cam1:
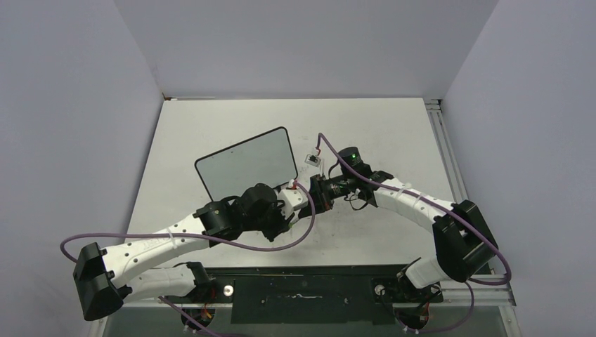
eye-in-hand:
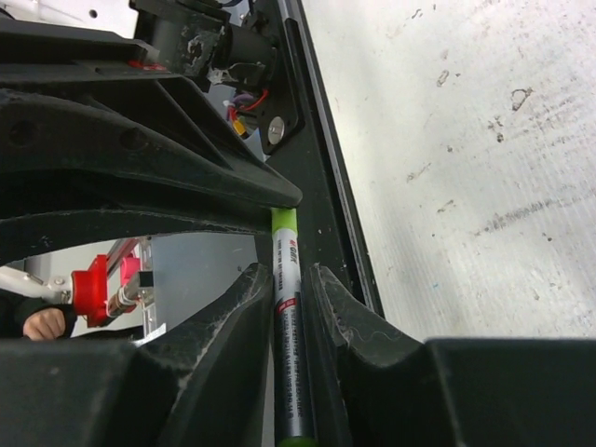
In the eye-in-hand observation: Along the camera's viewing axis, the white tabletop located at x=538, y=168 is 227 millimeters out.
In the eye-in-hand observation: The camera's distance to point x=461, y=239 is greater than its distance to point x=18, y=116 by 160 millimeters.
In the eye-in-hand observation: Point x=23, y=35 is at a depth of 114 millimeters.
